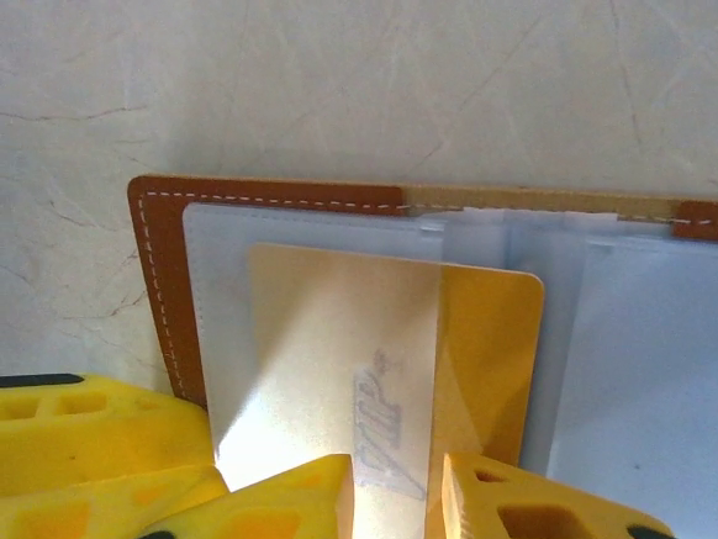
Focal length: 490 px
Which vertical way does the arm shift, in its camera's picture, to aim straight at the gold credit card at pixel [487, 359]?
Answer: Up.
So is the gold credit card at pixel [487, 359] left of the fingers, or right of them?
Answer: Right.
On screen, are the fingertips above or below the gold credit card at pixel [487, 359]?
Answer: Below.
